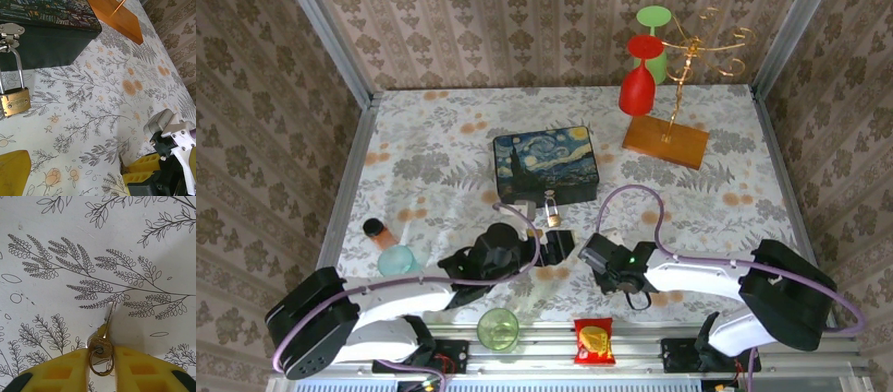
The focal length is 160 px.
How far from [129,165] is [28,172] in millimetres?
189

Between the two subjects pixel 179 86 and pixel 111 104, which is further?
pixel 179 86

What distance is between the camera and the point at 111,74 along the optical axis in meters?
0.33

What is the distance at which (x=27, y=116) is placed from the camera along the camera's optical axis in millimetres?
196

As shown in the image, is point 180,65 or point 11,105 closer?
point 11,105

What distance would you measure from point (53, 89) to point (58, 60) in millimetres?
43

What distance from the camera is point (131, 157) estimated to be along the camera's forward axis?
10.52 inches

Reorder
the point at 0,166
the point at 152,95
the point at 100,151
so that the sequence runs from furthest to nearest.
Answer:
the point at 152,95 > the point at 100,151 > the point at 0,166

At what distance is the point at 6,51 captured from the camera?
159 mm

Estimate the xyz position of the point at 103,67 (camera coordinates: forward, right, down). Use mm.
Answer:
(327, 12, -62)

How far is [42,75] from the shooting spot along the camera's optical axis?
0.763 ft

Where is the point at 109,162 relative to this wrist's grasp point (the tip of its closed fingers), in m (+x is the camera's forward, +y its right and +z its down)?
(0.143, 0.011, 0.062)

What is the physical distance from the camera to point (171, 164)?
18.7 centimetres

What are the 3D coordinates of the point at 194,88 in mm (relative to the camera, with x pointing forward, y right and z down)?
(604, 383, -36)

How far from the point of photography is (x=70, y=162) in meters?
0.20

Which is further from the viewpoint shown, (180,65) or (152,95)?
(180,65)

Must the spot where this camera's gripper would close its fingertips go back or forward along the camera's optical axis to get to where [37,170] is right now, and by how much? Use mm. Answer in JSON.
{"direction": "forward", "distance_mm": 83}

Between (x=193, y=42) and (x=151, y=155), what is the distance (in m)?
0.56

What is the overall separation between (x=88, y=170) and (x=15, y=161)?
14.6cm

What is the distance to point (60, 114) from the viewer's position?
223mm

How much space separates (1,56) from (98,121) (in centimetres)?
15.7

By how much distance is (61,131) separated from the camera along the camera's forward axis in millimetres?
214

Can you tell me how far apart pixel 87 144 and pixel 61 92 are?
0.09 meters

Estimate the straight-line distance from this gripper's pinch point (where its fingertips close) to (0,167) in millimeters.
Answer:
55

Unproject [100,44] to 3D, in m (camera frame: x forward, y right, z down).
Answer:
(0.358, 0.006, -0.121)

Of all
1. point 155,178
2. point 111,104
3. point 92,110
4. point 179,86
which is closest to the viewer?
point 155,178

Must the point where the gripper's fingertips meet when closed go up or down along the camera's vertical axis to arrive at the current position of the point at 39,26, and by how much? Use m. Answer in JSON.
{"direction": "up", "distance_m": 0.104}
